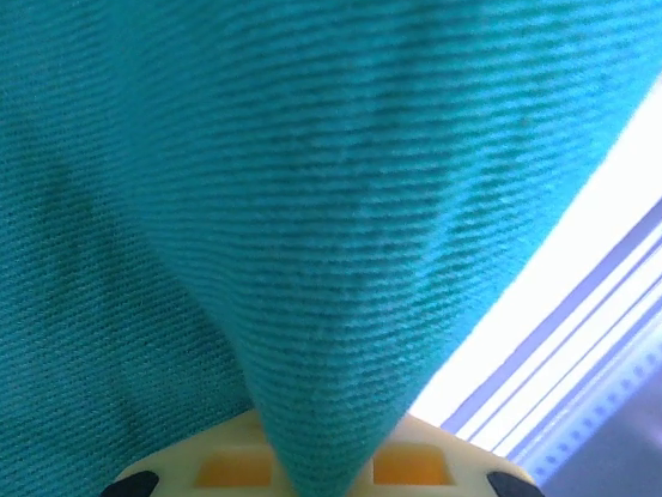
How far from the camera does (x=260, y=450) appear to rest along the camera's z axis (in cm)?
7.0

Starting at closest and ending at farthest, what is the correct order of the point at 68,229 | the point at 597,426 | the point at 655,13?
the point at 655,13 → the point at 68,229 → the point at 597,426

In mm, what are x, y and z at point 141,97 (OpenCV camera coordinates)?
(-29, -23, 70)

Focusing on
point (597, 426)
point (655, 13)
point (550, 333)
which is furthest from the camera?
point (597, 426)

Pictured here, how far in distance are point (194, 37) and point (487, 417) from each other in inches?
8.86

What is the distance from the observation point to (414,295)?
0.199 ft

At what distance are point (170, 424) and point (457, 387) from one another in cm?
15.0

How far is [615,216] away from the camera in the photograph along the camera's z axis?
8.00 inches

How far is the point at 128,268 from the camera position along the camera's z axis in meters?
0.086

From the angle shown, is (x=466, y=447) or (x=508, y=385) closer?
(x=466, y=447)

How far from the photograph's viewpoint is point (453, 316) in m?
0.064

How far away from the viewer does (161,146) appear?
0.069m

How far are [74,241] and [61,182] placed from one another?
11mm

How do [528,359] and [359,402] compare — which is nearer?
[359,402]

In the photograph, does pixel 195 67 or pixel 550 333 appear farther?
pixel 550 333

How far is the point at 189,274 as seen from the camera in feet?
0.244

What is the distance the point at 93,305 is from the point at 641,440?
416mm

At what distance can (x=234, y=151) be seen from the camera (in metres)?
0.061

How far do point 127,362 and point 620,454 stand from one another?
396mm

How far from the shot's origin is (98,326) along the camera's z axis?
8.7 centimetres

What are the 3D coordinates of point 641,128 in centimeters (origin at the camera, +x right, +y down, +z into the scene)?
(11.9, -4.6, 18.2)

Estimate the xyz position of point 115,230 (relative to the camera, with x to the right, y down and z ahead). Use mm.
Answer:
(-39, -3, 85)

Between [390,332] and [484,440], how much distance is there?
0.212 m
